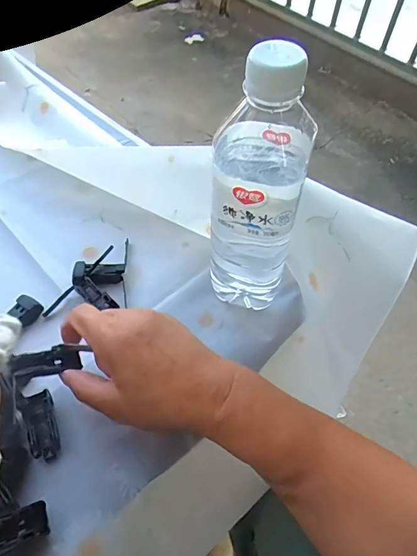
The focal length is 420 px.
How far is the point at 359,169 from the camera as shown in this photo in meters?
1.367

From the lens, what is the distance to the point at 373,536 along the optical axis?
0.256 m

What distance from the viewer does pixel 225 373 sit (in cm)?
28.0

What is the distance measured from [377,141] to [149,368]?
1.488 meters

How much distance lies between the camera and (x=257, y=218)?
27.8 cm

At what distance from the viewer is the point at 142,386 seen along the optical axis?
26.1 centimetres

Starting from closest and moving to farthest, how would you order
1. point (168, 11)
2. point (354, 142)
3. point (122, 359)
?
point (122, 359) < point (354, 142) < point (168, 11)

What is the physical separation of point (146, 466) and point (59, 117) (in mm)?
423

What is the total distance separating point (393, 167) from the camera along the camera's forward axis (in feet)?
4.583

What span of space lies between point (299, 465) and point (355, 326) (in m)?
0.105

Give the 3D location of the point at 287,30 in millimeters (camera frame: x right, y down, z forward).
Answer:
(336, -1055, 1782)

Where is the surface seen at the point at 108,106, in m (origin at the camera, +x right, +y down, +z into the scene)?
(-0.350, -0.597, 1.460)

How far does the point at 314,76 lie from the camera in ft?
5.459

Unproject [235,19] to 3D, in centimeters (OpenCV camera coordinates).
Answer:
(12.5, -118.7, 192.1)

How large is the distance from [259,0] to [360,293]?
1949 millimetres

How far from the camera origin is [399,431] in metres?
0.841

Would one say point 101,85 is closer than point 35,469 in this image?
No

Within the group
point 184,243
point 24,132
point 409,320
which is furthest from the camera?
point 409,320

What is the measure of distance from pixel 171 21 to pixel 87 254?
1.962 m

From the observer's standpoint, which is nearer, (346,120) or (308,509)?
(308,509)

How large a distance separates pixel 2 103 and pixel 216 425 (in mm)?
494

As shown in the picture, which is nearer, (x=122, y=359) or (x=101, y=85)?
(x=122, y=359)

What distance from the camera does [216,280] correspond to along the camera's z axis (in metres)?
0.364
